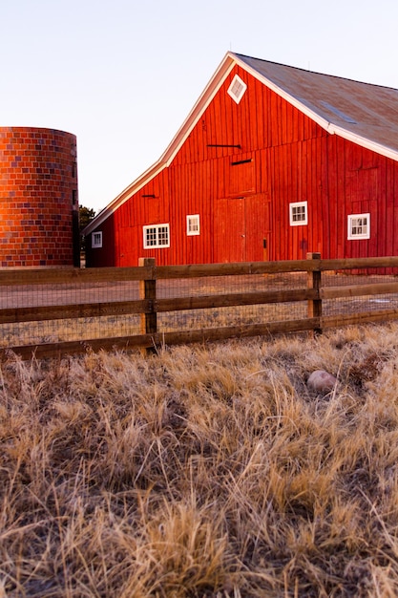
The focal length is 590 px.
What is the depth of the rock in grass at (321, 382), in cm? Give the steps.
Edge pixels: (306, 382), (336, 382)
Physical span ≈ 25.9 cm
Span in the image = 336 − 306 = 30 px
Distance = focal length × physical span / span in the image = 590 × 25.9 / 30 = 509.4 cm
